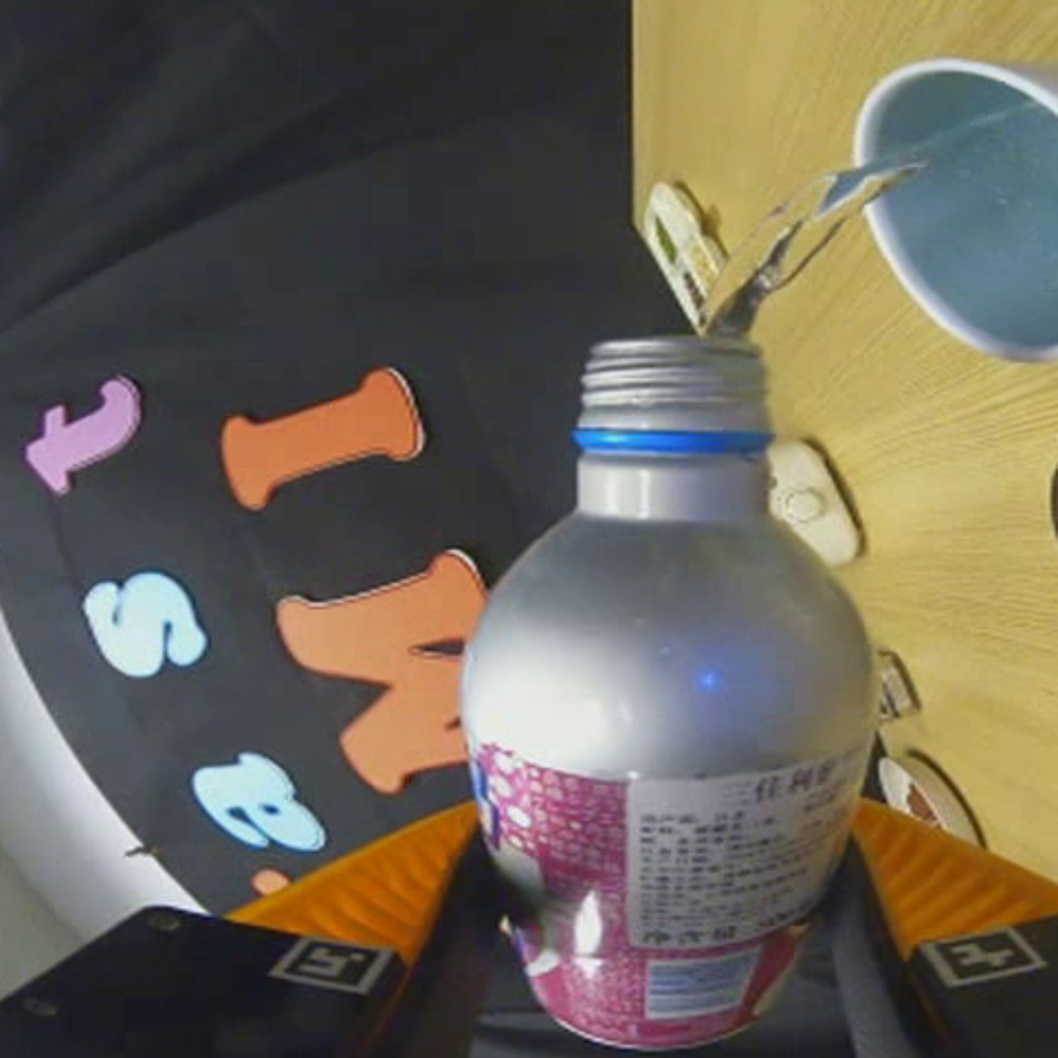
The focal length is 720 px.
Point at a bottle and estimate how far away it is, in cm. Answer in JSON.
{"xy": [671, 649], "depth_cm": 8.5}
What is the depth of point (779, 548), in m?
0.10
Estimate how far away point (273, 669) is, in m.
0.83
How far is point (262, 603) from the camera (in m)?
0.82
